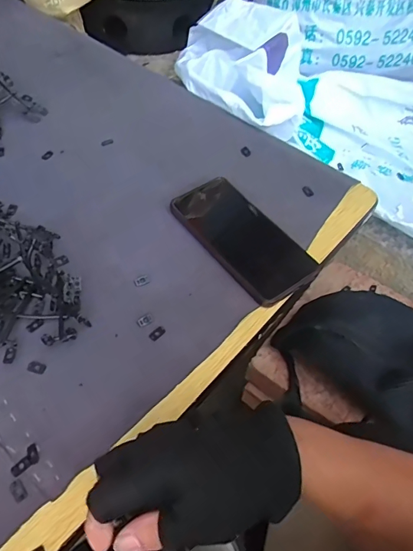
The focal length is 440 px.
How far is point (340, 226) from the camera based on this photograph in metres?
0.48

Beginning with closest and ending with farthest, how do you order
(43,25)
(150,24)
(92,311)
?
(92,311), (43,25), (150,24)

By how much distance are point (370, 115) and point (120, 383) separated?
0.65 meters

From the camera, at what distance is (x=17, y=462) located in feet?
1.10

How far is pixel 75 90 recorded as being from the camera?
0.61 m

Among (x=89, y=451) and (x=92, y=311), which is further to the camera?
(x=92, y=311)

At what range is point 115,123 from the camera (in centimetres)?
57.5

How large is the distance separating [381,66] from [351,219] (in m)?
0.47

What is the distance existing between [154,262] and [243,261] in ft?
0.29

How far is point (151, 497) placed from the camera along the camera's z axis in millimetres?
259

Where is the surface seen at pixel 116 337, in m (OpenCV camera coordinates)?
(-0.081, 0.056, 0.400)

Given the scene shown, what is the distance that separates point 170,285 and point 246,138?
24.1 cm

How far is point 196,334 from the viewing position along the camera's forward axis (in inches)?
15.82

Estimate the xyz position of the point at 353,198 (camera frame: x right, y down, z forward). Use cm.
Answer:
(16.7, -8.8, 50.3)

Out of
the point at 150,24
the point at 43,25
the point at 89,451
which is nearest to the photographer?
the point at 89,451

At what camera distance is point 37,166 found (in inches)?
20.91

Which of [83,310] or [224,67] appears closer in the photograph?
[83,310]

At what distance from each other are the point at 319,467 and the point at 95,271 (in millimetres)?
274

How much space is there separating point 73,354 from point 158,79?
1.441 feet

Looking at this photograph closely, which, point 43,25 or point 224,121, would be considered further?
point 43,25

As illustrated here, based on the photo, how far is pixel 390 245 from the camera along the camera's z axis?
60.8 centimetres

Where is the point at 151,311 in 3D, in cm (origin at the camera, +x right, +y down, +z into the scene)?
(-5.1, 3.4, 41.5)

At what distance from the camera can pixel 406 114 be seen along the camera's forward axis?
76.4 centimetres
